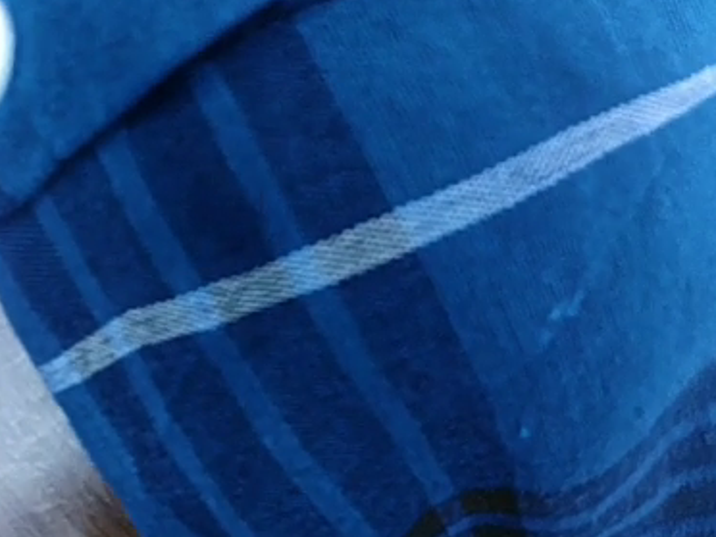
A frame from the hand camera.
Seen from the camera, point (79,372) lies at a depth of 6.3 centimeters.
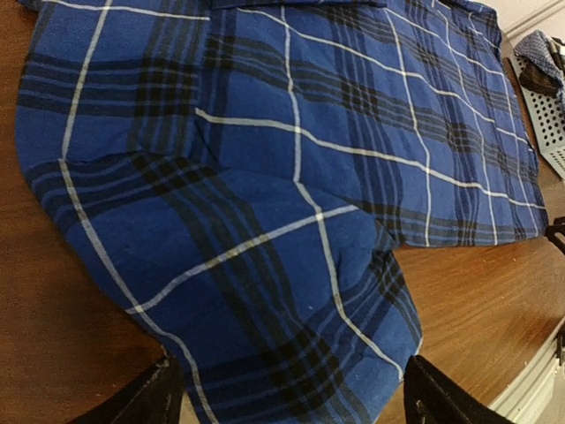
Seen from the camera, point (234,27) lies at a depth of 17.0 centimeters.
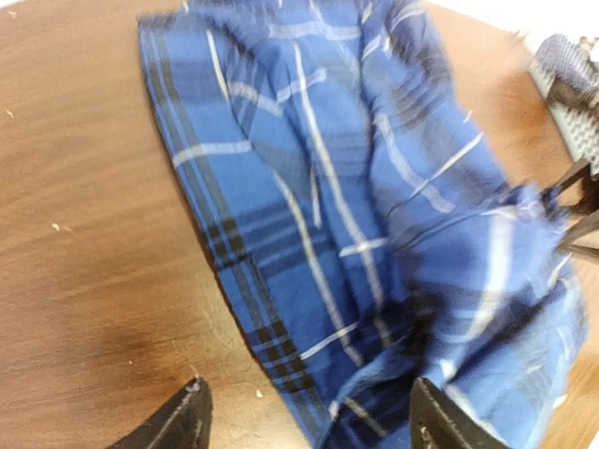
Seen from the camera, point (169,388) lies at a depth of 14.3 centimeters.
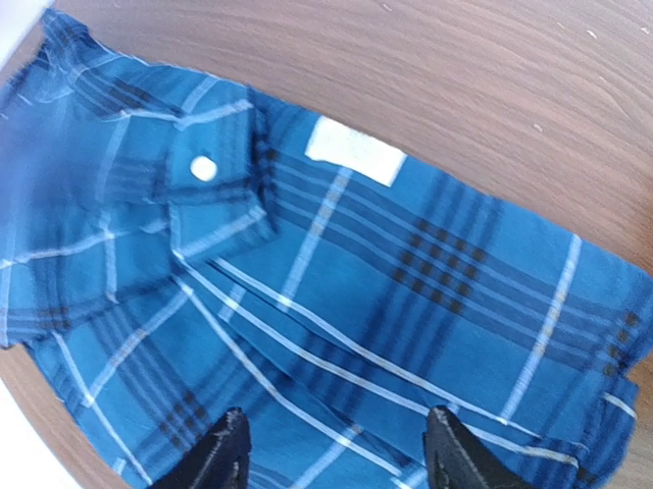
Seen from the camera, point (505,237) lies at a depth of 15.5 centimeters.
